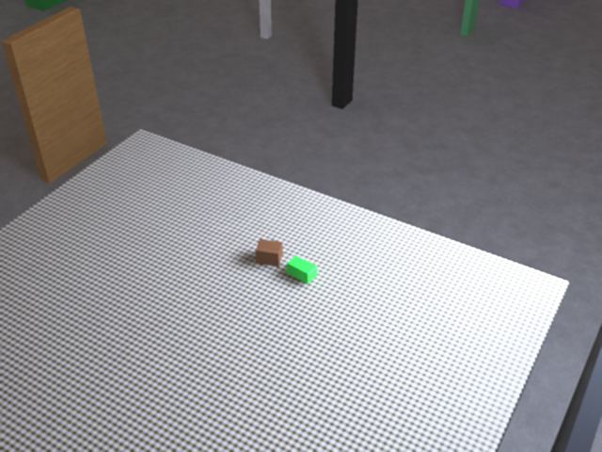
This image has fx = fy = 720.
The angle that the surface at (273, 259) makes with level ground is 90 degrees.
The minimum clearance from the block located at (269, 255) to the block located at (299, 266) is 19 mm.
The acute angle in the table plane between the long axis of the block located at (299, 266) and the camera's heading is 53 degrees.
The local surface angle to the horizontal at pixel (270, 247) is 1 degree.
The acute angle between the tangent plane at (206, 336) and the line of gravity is 90 degrees.
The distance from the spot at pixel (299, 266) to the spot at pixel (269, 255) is 55 mm.
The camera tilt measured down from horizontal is 40 degrees.
